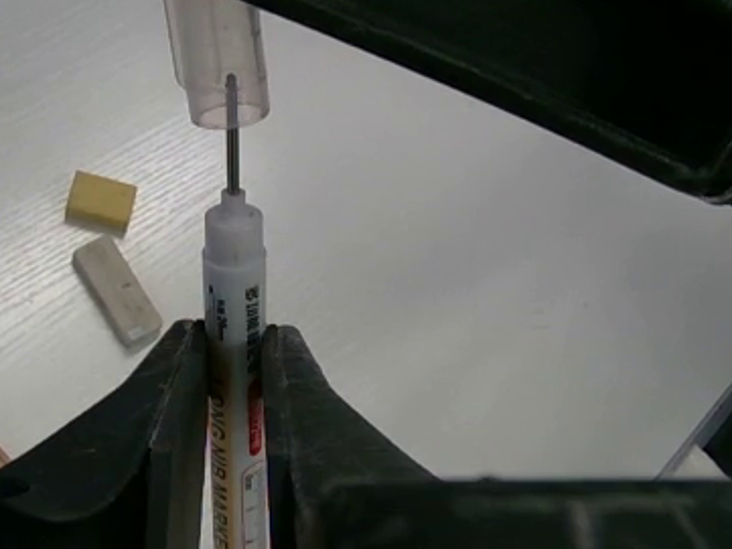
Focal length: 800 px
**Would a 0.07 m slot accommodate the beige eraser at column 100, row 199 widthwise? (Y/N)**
Y

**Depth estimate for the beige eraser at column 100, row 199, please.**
about 0.399 m

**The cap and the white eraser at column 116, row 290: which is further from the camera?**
the white eraser

